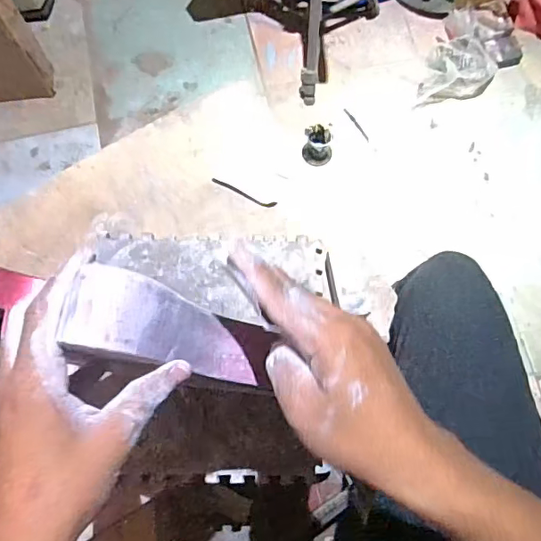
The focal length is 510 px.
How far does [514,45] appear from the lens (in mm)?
1196

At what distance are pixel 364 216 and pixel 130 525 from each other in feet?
2.61

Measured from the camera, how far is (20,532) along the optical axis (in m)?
0.25

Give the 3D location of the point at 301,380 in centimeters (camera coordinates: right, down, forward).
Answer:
(1.8, 6.1, 28.3)

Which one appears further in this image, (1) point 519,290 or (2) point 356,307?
(1) point 519,290

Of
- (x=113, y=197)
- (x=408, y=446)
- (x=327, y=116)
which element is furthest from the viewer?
(x=327, y=116)

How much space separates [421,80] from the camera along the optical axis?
119.6 cm

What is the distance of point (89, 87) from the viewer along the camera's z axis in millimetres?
1233

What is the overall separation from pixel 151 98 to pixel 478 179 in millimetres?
788

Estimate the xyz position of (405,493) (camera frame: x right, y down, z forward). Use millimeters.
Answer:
(71, 116, 266)

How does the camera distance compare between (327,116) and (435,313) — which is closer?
(435,313)

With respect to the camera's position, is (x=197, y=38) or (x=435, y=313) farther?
(x=197, y=38)

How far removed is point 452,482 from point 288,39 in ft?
3.98

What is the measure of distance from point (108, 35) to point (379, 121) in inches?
27.67

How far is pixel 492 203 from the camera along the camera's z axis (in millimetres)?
1137

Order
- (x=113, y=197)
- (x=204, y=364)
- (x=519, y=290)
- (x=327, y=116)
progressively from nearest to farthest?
(x=204, y=364) → (x=113, y=197) → (x=519, y=290) → (x=327, y=116)

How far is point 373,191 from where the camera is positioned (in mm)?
1166

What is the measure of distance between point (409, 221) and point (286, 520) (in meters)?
0.68

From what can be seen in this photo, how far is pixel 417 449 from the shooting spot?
0.27m

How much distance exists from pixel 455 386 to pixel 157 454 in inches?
14.24

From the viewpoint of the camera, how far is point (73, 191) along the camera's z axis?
0.72 meters

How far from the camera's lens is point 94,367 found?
1.196 ft

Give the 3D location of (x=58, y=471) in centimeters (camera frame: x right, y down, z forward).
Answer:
(-10.6, 10.0, 26.2)
